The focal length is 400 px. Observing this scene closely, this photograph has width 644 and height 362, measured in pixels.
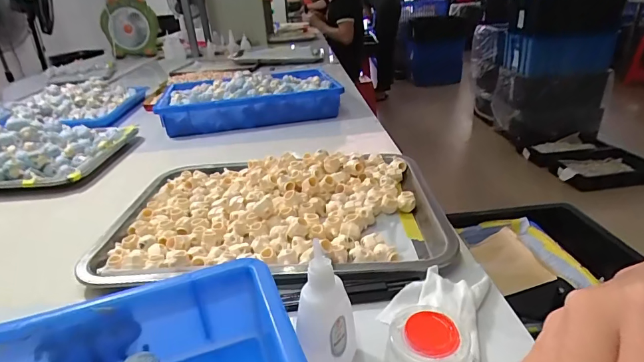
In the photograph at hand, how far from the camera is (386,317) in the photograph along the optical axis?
30.5 cm

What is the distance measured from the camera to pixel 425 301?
307 millimetres

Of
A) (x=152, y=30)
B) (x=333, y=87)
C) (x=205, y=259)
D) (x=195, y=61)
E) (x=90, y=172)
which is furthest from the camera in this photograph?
(x=152, y=30)

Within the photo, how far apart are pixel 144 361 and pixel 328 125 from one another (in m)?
0.592

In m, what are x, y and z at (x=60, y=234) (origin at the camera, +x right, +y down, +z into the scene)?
(-0.387, 0.079, 0.589)

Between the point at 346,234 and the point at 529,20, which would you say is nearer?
the point at 346,234

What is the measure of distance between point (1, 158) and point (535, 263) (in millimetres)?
809

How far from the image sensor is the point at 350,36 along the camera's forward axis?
2.420 m

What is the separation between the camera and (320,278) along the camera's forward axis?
23.7 cm

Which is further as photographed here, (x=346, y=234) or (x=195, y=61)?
(x=195, y=61)

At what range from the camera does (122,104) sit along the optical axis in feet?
3.071

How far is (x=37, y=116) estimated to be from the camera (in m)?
0.837

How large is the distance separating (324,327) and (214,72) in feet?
3.680

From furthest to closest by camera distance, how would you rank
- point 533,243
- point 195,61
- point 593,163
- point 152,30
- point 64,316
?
1. point 593,163
2. point 152,30
3. point 195,61
4. point 533,243
5. point 64,316

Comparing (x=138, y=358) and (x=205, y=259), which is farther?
(x=205, y=259)

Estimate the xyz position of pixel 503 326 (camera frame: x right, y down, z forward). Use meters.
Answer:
(0.134, 0.107, 0.292)

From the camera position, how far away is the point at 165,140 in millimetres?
765

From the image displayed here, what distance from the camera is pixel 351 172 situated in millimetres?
497

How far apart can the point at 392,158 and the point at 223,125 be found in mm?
370

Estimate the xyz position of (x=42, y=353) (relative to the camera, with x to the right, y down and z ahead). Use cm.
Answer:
(-17.3, 10.6, 24.5)

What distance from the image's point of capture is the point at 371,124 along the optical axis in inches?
30.66

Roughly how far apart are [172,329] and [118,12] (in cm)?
175.8

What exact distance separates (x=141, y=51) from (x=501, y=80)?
2.187m
